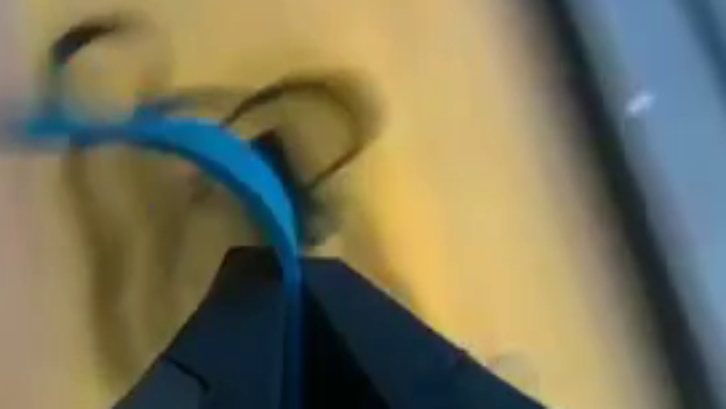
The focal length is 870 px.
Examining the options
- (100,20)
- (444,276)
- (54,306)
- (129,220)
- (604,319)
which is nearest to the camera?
(54,306)

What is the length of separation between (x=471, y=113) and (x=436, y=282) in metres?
0.089

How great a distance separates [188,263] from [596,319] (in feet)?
0.610

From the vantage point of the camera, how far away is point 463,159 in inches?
15.98

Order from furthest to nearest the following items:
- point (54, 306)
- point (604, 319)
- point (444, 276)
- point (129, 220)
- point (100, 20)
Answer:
1. point (604, 319)
2. point (444, 276)
3. point (100, 20)
4. point (129, 220)
5. point (54, 306)

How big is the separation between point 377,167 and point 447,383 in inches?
12.30

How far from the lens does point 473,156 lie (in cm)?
40.9

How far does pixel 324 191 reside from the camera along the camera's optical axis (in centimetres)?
36.6

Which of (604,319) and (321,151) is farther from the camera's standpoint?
(604,319)

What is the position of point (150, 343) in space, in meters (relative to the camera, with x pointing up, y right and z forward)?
(-0.050, -0.077, 0.309)

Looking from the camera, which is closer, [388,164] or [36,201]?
[36,201]

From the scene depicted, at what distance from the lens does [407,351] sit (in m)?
0.079

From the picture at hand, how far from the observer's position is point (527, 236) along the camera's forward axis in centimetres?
40.5

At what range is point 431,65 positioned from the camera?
420 mm

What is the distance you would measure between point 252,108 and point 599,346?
181 millimetres

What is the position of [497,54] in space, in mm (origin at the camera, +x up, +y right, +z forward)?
(75, 65, 442)

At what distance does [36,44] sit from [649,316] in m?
0.295

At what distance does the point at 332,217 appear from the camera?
36.3 centimetres

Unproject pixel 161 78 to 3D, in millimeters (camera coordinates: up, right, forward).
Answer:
(52, -84, 350)

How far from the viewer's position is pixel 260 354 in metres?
0.076

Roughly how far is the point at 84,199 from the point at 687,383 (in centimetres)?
27.5

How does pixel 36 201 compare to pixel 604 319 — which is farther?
pixel 604 319

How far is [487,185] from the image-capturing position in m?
0.406
